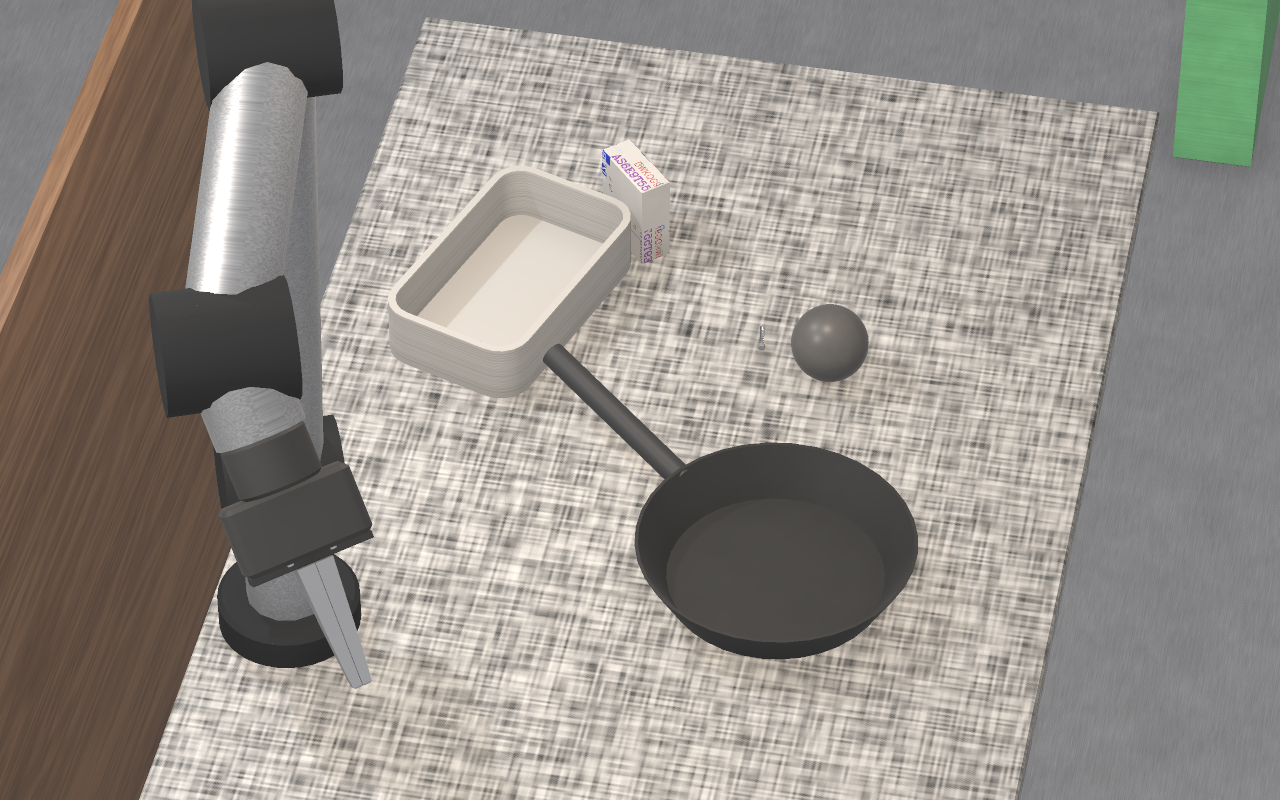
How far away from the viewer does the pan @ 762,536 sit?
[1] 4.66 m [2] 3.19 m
[1] 4.66 m
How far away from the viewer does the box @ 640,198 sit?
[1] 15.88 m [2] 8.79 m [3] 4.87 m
[3] 4.87 m
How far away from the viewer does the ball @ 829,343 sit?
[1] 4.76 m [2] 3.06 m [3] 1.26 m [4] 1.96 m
[1] 4.76 m
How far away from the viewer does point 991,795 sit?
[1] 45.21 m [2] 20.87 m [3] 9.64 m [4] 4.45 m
[4] 4.45 m
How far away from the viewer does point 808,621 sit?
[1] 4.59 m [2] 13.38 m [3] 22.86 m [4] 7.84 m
[1] 4.59 m
